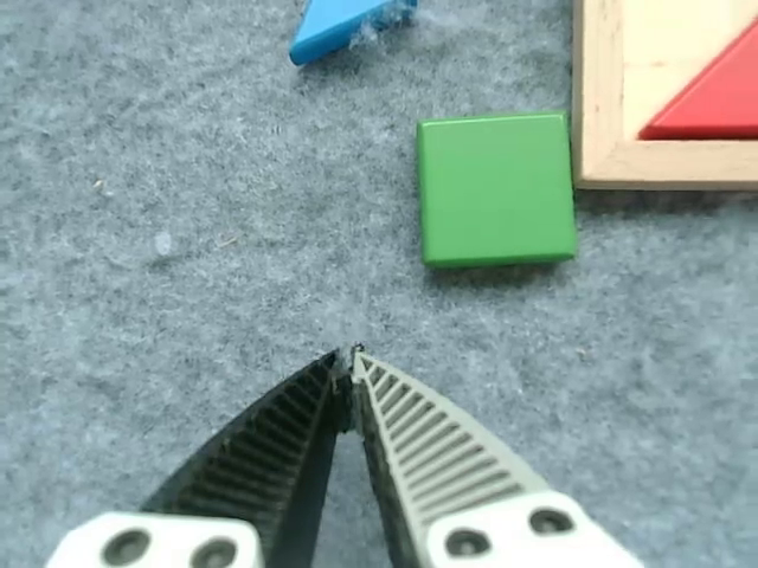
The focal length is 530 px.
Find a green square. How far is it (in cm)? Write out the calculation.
Position in the image: (498, 186)
Endpoints: (419, 195), (573, 185)
Size in the image = √((573 − 419)² + (195 − 185)²) = 154 px
Real size ≈ 3.6 cm
Depth = focal length × real size ÷ size in the image = 530 × 3.6 ÷ 154 = 12.4 cm
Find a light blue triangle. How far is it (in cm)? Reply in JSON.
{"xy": [341, 23], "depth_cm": 13.1}
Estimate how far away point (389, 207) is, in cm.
13.7
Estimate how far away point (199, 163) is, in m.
0.141
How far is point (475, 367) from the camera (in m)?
0.133
